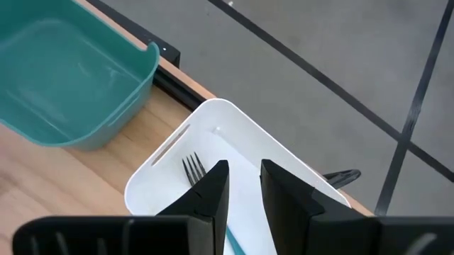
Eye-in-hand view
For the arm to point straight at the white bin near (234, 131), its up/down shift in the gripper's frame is 4 cm down.
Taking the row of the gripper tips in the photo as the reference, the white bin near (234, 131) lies above it.
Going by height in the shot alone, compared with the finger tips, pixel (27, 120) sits higher.
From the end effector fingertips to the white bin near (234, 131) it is 17 cm.
